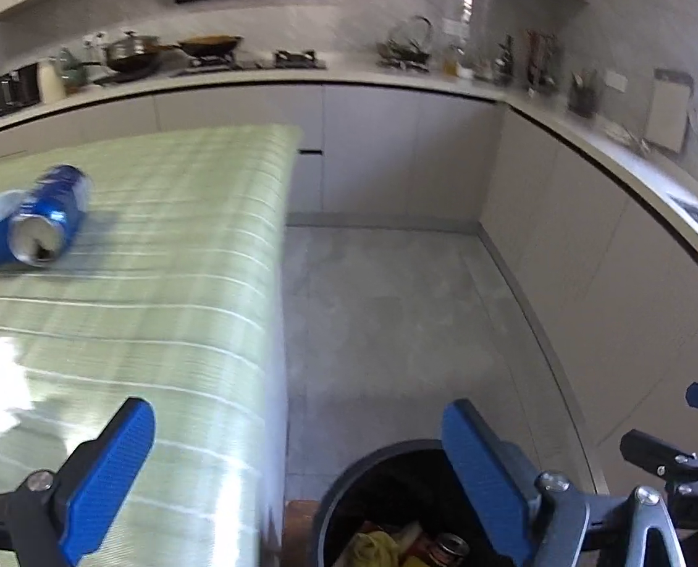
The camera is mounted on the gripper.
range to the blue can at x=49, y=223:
23.6 centimetres
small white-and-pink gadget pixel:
no small white-and-pink gadget in this image
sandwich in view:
no
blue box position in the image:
no blue box in this image
